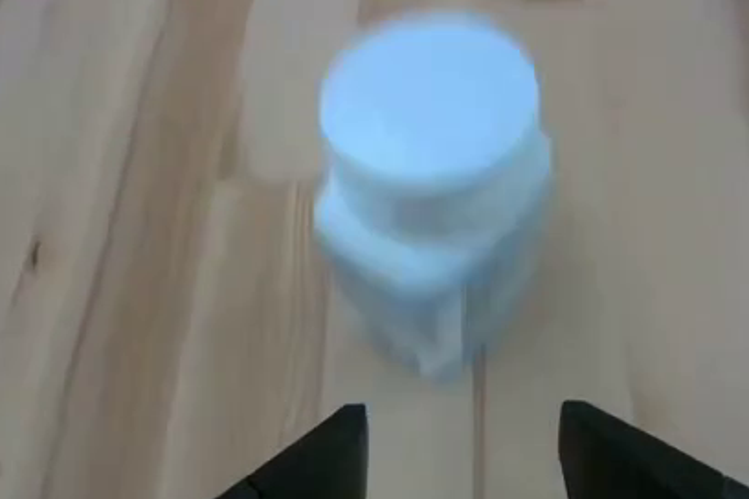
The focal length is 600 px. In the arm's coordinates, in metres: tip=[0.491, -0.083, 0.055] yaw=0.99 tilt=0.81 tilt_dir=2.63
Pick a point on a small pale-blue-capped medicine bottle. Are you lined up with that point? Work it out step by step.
Small pale-blue-capped medicine bottle: at (432, 195)
Going straight down, the gripper lands at: (460, 487)
Gap right in the picture ≈ -0.005 m
Gap up in the picture ≈ 0.033 m
Picture right, in the arm's axes = (cos(yaw), sin(yaw)) = (cos(0.99), sin(0.99)) = (0.549, 0.836)
Picture up, in the arm's axes = (-sin(yaw), cos(yaw)) = (-0.836, 0.549)
Move = gap right × picture right + gap up × picture up = -0.005 × (0.549, 0.836) + 0.033 × (-0.836, 0.549) = (-0.030, 0.014) m
Target = tip + move = (0.491, -0.083) + (-0.030, 0.014) = (0.461, -0.069) m
Distance to move = √((-0.030)² + 0.014²) = 0.033 m
Lined up (within 0.02 m)? 0.033 ≥ 0.02, so no
